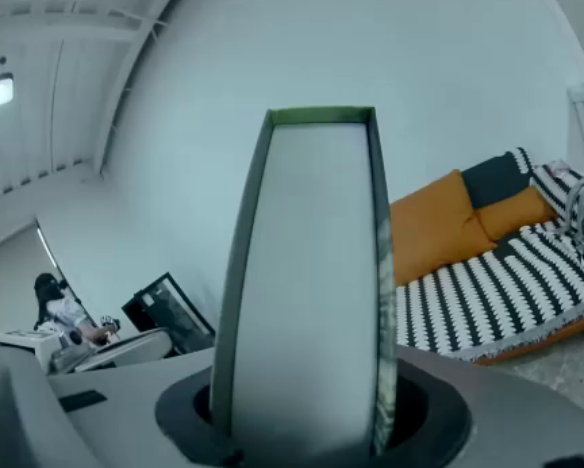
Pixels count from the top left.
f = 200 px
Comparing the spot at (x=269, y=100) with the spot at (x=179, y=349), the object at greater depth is the spot at (x=179, y=349).
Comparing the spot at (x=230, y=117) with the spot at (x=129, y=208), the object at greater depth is the spot at (x=129, y=208).
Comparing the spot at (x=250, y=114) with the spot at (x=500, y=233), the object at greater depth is the spot at (x=250, y=114).
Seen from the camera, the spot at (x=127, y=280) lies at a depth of 227cm.
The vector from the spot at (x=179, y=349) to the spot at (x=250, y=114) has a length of 198cm.
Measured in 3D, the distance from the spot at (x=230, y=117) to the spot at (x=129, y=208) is 207cm.
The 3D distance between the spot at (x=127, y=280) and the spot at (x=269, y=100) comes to 270cm.
